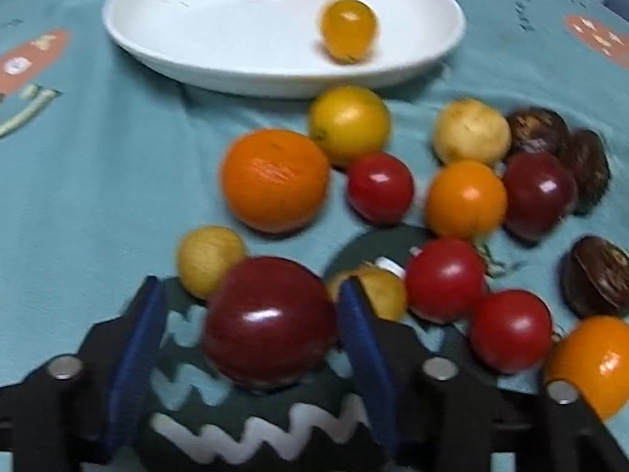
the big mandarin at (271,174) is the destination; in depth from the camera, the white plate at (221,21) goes closer
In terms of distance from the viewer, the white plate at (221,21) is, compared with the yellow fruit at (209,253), farther.
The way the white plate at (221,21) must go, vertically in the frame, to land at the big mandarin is down.
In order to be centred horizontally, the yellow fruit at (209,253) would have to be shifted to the right.
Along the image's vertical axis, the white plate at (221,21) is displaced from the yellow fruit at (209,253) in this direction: up.
